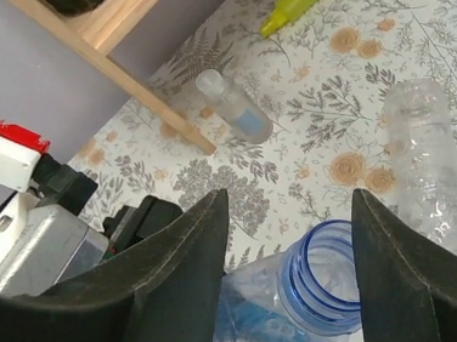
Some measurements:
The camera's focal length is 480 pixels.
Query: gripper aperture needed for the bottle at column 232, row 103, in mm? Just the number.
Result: 37
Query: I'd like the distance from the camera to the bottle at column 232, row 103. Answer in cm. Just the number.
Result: 52.9
